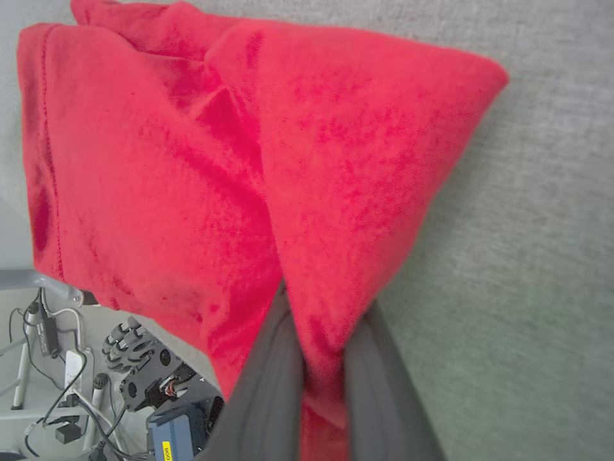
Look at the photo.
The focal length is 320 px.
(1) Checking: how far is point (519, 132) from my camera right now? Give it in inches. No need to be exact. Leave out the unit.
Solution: 4
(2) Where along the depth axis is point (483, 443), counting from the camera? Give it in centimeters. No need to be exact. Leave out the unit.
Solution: 10
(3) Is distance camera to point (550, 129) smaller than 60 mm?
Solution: no
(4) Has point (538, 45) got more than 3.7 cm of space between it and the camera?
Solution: yes
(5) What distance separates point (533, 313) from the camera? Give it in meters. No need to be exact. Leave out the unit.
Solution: 0.09
